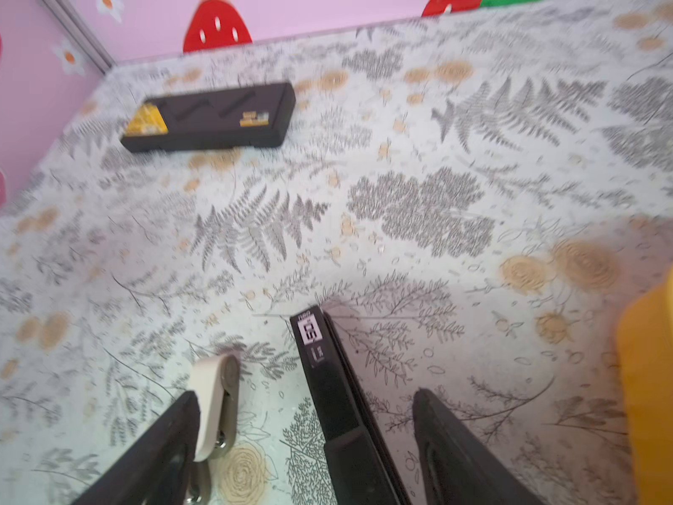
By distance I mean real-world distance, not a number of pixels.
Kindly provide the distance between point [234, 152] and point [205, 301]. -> 186 mm
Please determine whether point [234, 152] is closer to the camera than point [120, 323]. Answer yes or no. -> no
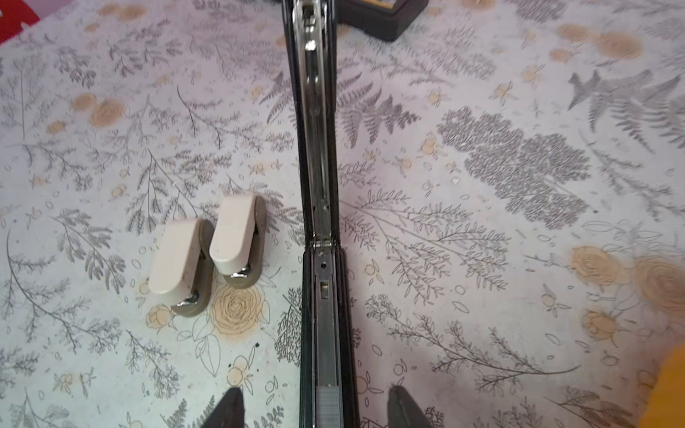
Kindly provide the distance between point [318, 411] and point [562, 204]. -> 227 mm
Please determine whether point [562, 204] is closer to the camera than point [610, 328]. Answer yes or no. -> no
